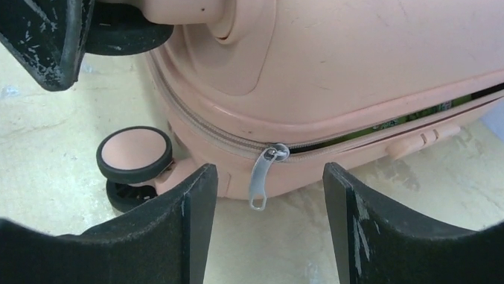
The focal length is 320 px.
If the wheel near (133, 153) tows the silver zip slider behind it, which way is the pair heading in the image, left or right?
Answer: left
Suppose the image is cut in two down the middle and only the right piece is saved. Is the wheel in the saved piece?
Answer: no
